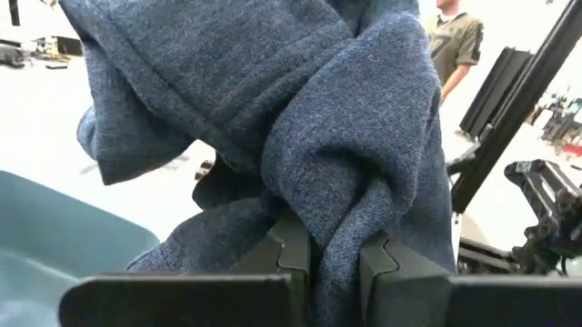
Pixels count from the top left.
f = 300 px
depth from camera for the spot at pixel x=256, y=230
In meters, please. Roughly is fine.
I'd estimate 0.11 m.
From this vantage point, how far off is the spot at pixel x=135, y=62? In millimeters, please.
The depth is 102 mm.
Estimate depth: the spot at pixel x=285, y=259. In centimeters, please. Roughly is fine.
About 6 cm from the camera.
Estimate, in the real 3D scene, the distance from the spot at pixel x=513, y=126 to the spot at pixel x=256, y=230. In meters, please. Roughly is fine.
Looks like 0.64 m.
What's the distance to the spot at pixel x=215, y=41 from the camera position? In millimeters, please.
Roughly 99 mm from the viewpoint.
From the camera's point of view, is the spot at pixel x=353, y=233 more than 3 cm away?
Yes.
